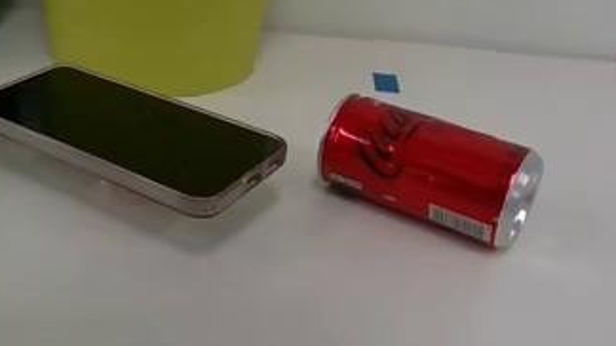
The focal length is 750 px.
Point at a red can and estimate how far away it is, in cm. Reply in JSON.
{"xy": [487, 189], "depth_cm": 35.7}
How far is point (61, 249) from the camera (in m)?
0.354
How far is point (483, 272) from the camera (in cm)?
36.2
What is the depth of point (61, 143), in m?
0.367
